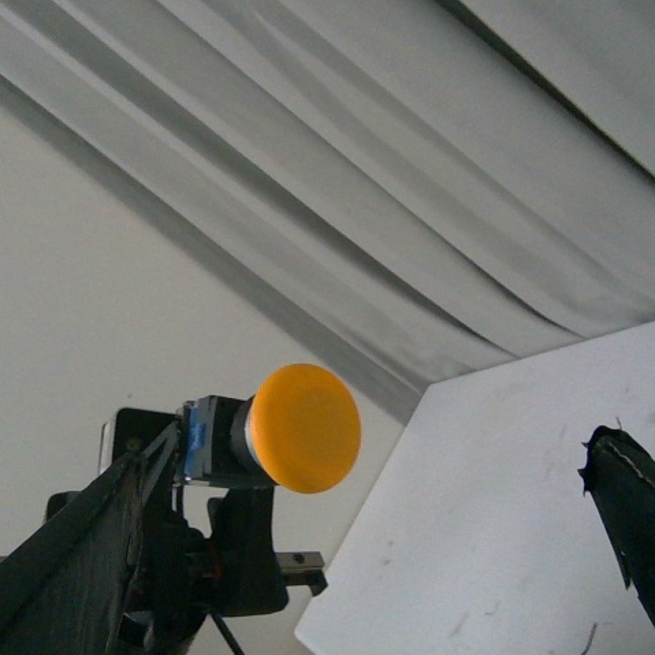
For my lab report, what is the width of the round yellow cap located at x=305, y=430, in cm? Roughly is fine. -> 3 centimetres
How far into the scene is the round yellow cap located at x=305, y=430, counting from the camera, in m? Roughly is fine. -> 0.14 metres
